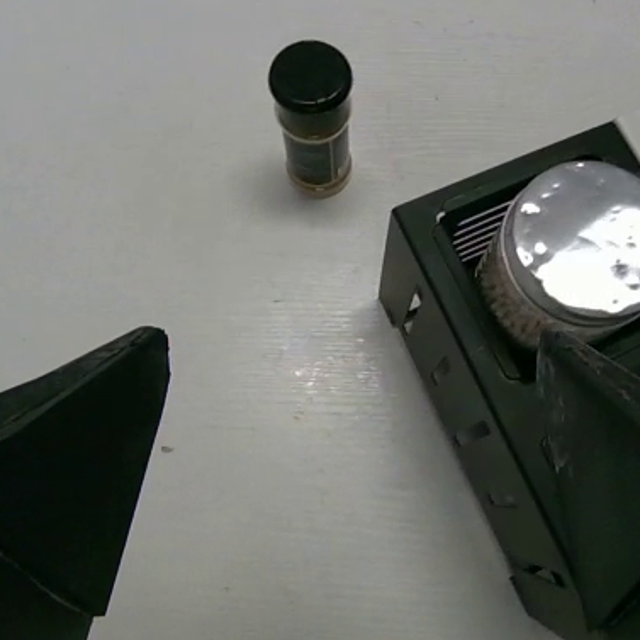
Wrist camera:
**What's the distance between the gripper's fingertips and the silver-lidded jar near (579, 258)?**
10cm

**Determine whether the black-lidded spice jar near (311, 72) is within 30cm of the end-effector fingertips. True or false?**
True

